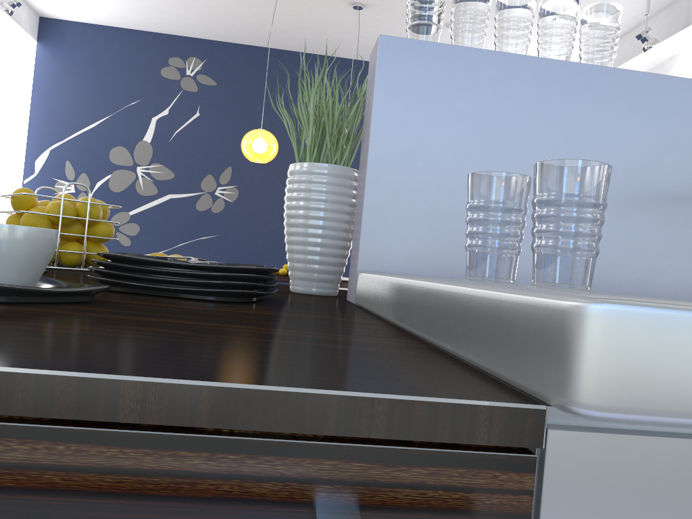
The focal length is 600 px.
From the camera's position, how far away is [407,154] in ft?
3.26

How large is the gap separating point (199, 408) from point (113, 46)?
25.5ft

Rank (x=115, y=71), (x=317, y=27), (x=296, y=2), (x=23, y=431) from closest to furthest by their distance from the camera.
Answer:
(x=23, y=431), (x=296, y=2), (x=317, y=27), (x=115, y=71)

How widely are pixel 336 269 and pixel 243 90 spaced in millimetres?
6579

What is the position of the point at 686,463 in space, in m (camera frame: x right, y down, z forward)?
(0.17, 0.10, 0.29)

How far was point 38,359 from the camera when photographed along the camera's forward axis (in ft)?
0.92

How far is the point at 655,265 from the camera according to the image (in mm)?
1045

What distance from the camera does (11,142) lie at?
724 cm

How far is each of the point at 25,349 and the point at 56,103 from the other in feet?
25.2

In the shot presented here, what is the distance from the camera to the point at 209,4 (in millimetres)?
6211

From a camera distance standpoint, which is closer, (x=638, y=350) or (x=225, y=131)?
(x=638, y=350)

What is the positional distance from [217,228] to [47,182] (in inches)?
79.3

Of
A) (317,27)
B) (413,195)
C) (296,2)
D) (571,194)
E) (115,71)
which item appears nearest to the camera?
(571,194)

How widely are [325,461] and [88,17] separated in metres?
7.78

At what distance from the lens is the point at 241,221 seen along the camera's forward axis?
726 cm

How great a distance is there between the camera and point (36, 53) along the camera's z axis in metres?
6.99

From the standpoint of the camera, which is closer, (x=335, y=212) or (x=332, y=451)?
(x=332, y=451)

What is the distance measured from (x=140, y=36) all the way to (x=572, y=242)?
24.8 feet

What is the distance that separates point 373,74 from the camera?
101cm

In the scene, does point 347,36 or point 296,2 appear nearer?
point 296,2

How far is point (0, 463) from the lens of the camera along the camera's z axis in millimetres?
255

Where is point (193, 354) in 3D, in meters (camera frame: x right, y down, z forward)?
(-0.08, 0.05, 0.33)

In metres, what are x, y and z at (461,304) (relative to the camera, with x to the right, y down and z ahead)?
(0.08, 0.03, 0.43)
